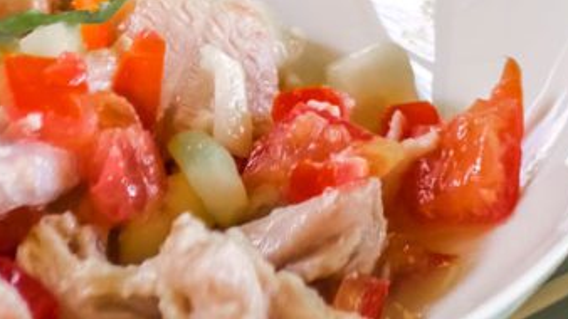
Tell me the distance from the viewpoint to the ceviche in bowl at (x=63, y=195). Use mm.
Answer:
It's about 658 millimeters away.
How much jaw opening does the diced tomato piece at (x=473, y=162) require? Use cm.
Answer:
I'd estimate 1.8 centimeters.
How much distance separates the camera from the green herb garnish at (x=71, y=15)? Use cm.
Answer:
About 67.1 centimeters.
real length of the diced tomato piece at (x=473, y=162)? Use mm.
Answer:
Estimated 32 millimeters.
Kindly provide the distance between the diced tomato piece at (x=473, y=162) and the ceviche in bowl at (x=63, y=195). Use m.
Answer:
About 0.078 meters, straight-line.
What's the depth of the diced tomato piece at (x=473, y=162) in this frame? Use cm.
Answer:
It's 66.1 centimeters away.
